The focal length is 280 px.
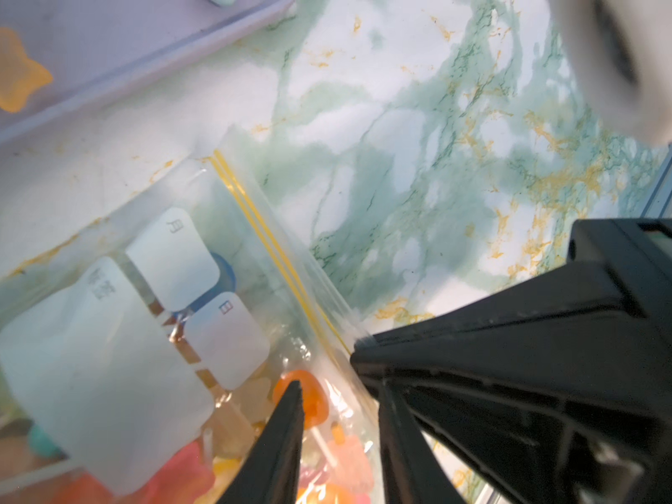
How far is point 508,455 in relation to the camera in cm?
9.2

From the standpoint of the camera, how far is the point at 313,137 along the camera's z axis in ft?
0.409

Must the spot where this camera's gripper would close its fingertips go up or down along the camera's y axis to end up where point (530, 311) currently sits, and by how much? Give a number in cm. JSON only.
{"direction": "up", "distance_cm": 3.0}

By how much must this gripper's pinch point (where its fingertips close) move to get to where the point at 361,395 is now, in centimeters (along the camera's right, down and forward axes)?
(1.1, 1.1, 2.4)

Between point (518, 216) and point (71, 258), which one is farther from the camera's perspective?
point (518, 216)

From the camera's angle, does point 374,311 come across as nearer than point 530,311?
No

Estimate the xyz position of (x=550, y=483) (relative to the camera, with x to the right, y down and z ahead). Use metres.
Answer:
(0.060, 0.061, 0.083)

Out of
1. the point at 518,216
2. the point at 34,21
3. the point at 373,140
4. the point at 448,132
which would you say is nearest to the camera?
the point at 34,21

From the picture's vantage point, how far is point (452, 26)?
0.531 feet

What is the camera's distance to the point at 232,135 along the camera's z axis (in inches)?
4.29

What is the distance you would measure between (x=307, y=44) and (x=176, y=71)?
56 mm

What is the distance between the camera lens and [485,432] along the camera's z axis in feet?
0.318

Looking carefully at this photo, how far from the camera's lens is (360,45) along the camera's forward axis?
0.133 m

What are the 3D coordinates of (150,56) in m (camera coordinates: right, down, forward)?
(-0.063, -0.062, 0.092)

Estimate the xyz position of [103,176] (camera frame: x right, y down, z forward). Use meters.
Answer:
(-0.076, -0.023, 0.091)

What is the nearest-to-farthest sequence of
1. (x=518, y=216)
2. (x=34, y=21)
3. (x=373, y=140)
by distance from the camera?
(x=34, y=21), (x=373, y=140), (x=518, y=216)

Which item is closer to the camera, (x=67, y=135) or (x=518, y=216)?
(x=67, y=135)

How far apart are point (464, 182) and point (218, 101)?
0.461ft

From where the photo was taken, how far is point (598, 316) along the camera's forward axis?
0.069 m

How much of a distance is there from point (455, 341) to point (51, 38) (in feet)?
0.482

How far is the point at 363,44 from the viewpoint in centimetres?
13.4

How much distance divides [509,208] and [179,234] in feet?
0.651

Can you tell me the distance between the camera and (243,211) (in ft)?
0.370

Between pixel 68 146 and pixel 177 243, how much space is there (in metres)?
0.044

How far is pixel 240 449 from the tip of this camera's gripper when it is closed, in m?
0.037

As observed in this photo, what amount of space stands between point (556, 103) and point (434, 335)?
23.2cm

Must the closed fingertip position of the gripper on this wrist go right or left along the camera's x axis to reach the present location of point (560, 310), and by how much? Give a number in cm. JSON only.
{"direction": "right", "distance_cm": 5.9}
